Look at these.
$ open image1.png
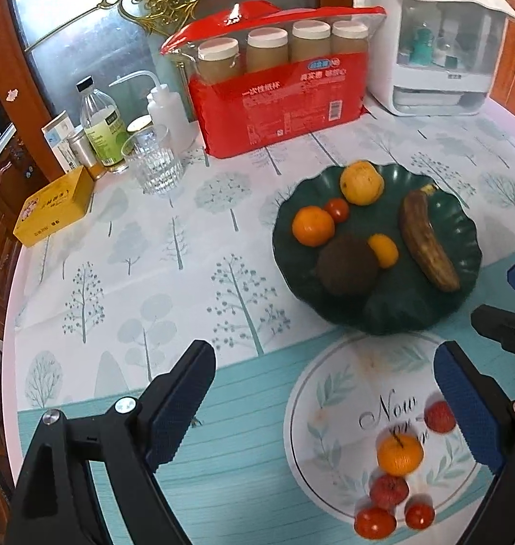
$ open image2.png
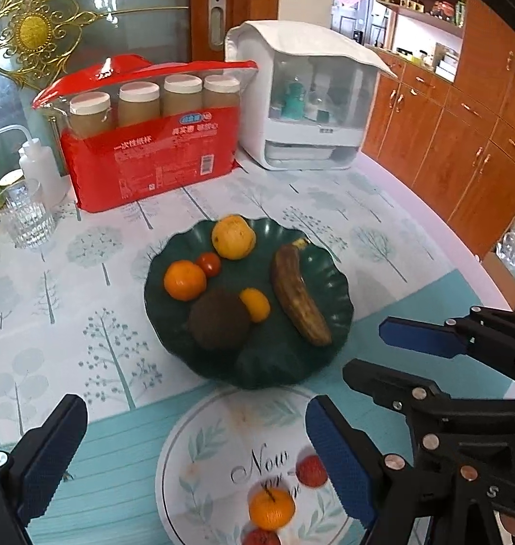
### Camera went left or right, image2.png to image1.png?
Left

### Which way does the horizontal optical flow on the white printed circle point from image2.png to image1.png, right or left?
Right

